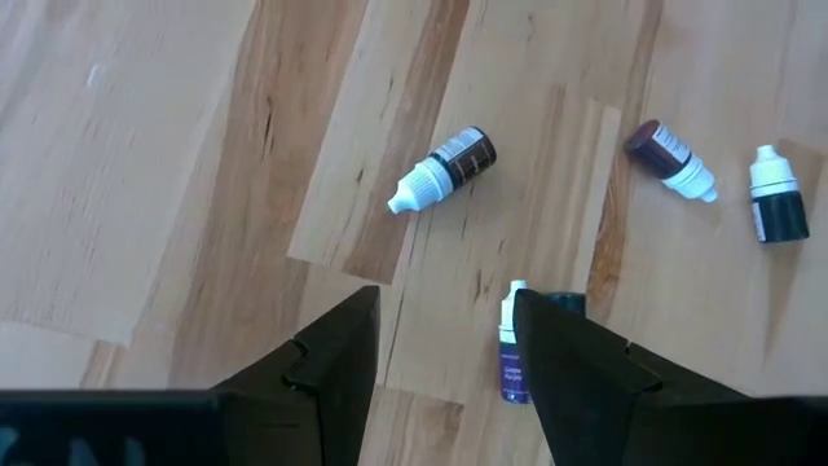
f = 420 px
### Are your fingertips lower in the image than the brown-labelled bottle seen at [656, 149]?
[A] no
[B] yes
[B] yes

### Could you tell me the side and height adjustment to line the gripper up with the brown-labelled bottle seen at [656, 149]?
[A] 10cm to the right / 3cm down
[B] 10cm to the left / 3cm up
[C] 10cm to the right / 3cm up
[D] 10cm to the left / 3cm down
[C] 10cm to the right / 3cm up

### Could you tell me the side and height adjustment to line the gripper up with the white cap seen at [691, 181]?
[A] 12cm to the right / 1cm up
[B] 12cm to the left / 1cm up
[A] 12cm to the right / 1cm up

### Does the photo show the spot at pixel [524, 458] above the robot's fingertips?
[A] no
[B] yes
[A] no

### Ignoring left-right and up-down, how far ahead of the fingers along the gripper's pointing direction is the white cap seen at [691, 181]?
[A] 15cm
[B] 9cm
[B] 9cm

